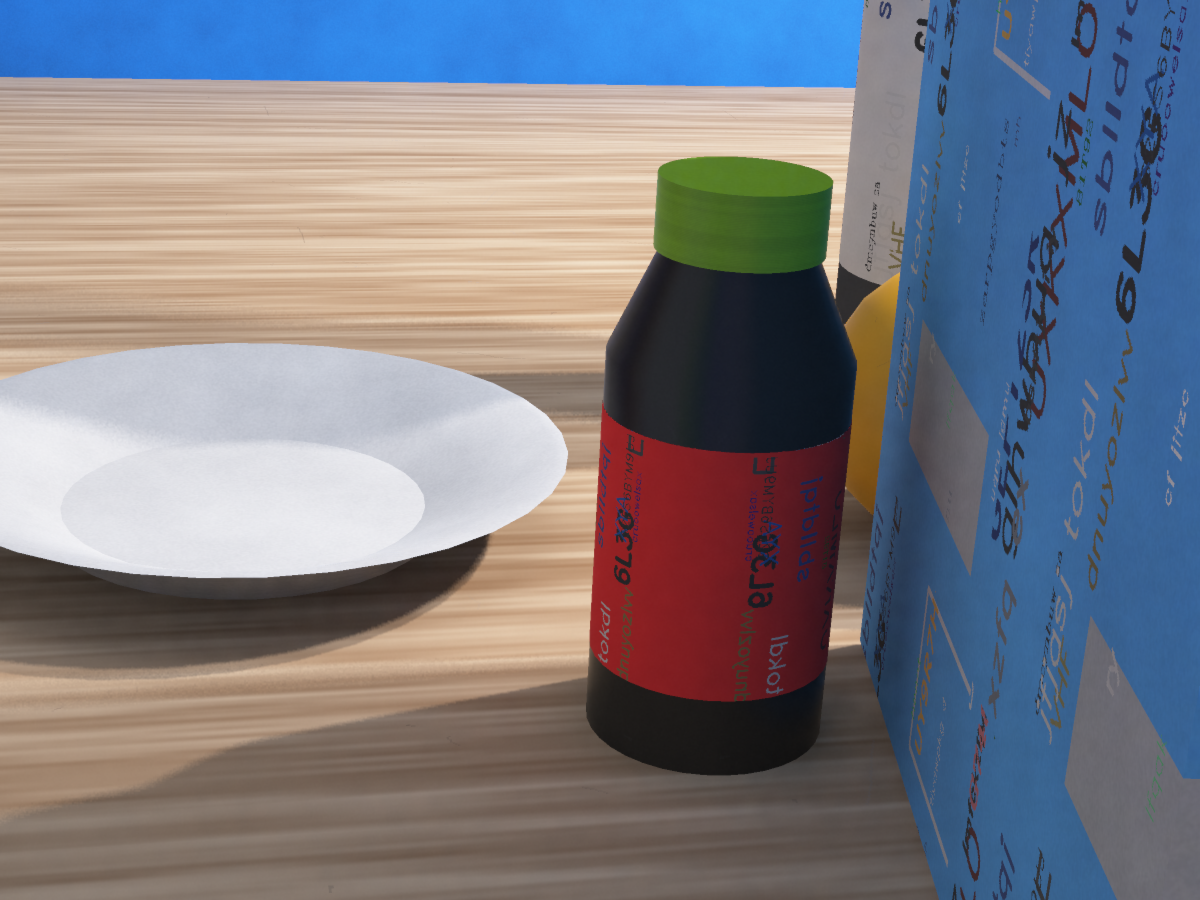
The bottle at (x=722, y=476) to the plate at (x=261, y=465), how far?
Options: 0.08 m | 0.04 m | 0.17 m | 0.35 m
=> 0.17 m
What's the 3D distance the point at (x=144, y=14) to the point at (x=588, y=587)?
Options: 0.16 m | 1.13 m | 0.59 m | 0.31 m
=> 0.59 m
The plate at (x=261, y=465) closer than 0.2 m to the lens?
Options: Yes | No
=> No
